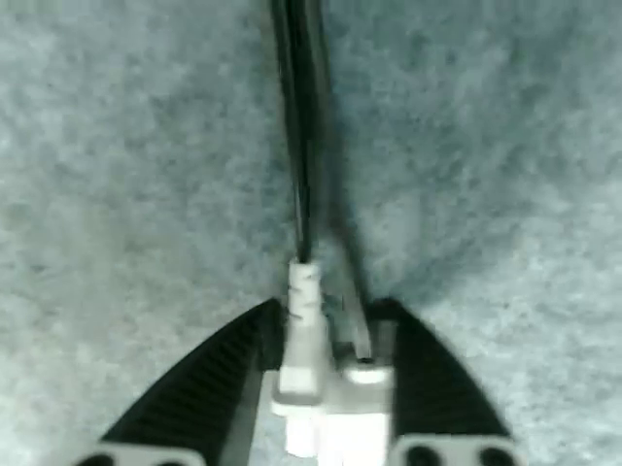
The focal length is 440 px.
Estimate depth: the white two-prong plug at [303, 335].
[A] 183 mm
[B] 108 mm
[C] 308 mm
[D] 519 mm
Answer: [B] 108 mm
Estimate depth: the spot at pixel [104, 445].
[A] 76 mm
[B] 35 mm
[C] 16 mm
Answer: [A] 76 mm
Estimate depth: the spot at pixel [307, 327].
[A] 230 mm
[B] 158 mm
[C] 74 mm
[D] 108 mm
Answer: [D] 108 mm
Estimate depth: the spot at pixel [159, 81].
[A] 198 mm
[B] 93 mm
Answer: [B] 93 mm
Estimate depth: the spot at pixel [334, 58].
[A] 90 mm
[B] 165 mm
[C] 49 mm
Answer: [A] 90 mm
Estimate depth: the spot at pixel [526, 329].
[A] 234 mm
[B] 121 mm
Answer: [B] 121 mm
Is the spot at pixel [262, 216] nearer than 160 mm to the camera or not?
[A] Yes
[B] No
Answer: [A] Yes
Please give distance of the spot at pixel [534, 182] from the spot at pixel [262, 216].
[A] 107 mm
[B] 64 mm
Answer: [B] 64 mm
